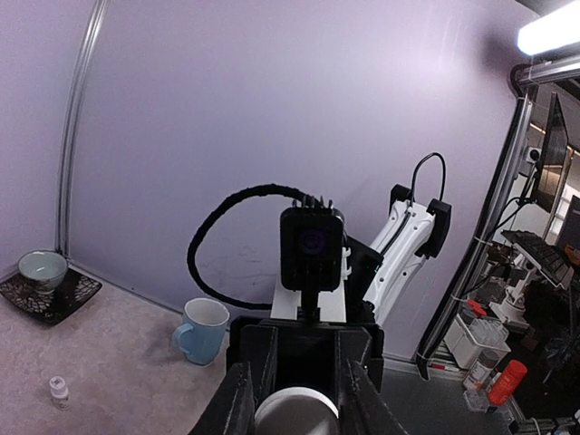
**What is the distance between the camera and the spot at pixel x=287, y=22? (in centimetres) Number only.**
56.8

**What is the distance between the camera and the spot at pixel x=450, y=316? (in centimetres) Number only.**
66.8

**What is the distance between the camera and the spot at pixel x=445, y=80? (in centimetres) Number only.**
56.2

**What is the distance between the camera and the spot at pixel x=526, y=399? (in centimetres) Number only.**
57.5

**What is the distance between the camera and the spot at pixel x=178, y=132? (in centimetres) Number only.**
65.3

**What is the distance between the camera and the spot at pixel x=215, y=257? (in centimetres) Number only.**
72.1

